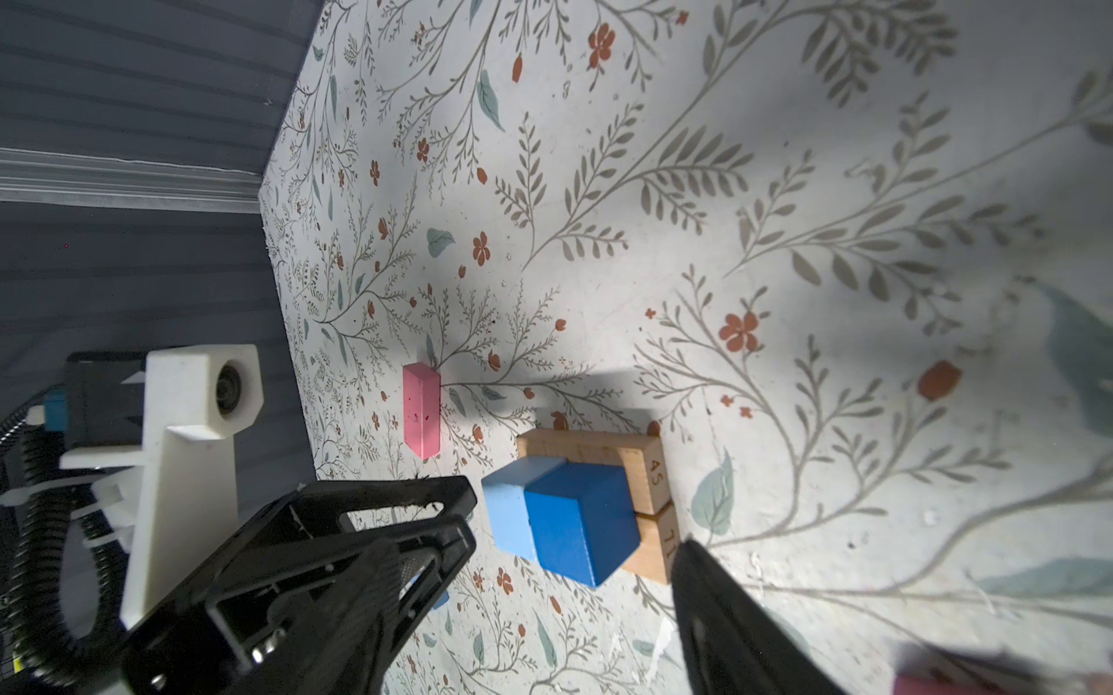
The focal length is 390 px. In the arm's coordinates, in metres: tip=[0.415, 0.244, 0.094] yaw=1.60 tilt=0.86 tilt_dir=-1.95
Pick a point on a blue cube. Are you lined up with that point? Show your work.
Blue cube: pixel (577, 503)
Going straight down, the gripper lands at: (687, 452)
Error right in the picture ≈ -0.019 m
Error up in the picture ≈ -0.009 m
Picture right, in the arm's axes = (cos(yaw), sin(yaw)) = (cos(1.60), sin(1.60)) = (-0.029, 1.000)
Picture up, in the arm's axes = (-sin(yaw), cos(yaw)) = (-1.000, -0.029)
Move = error right × picture right + error up × picture up = -0.019 × (-0.029, 1.000) + (-0.009) × (-1.000, -0.029) = (0.010, -0.019) m
Target = tip + move = (0.415, 0.244) + (0.010, -0.019) = (0.425, 0.225) m
Distance to move = √(0.010² + (-0.019)²) = 0.021 m
Lined up (within 0.02 m)? 0.021 ≥ 0.02, so no
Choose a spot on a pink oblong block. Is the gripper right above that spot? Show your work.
Pink oblong block: pixel (419, 377)
Going straight down, the gripper lands at: (687, 452)
Error right in the picture ≈ -0.186 m
Error up in the picture ≈ -0.004 m
Picture right, in the arm's axes = (cos(yaw), sin(yaw)) = (cos(1.60), sin(1.60)) = (-0.029, 1.000)
Picture up, in the arm's axes = (-sin(yaw), cos(yaw)) = (-1.000, -0.029)
Move = error right × picture right + error up × picture up = -0.186 × (-0.029, 1.000) + (-0.004) × (-1.000, -0.029) = (0.009, -0.186) m
Target = tip + move = (0.415, 0.244) + (0.009, -0.186) = (0.424, 0.058) m
Distance to move = √(0.009² + (-0.186)²) = 0.186 m
Lined up (within 0.02 m)? 0.186 ≥ 0.02, so no
